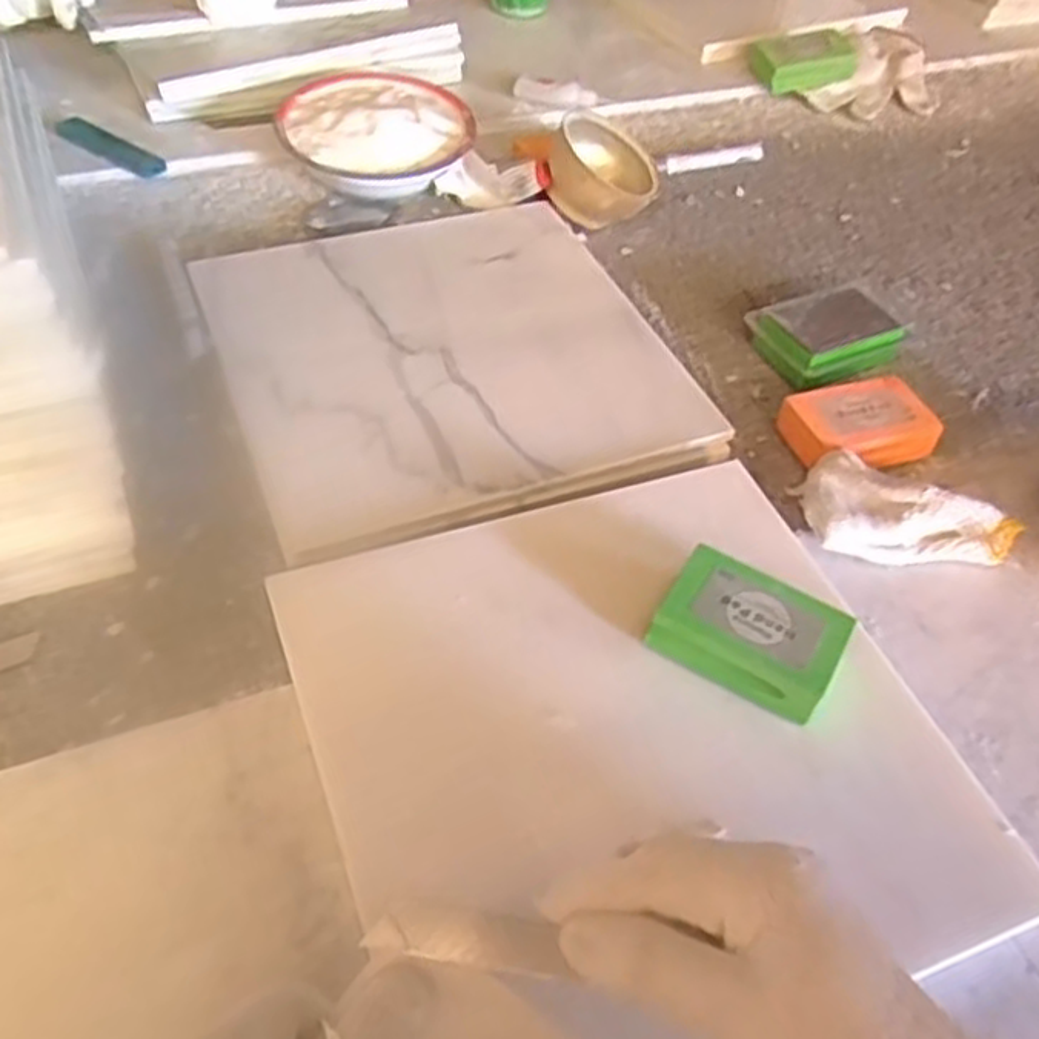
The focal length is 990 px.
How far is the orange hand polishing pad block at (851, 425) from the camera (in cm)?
68.2
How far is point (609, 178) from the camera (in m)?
0.817
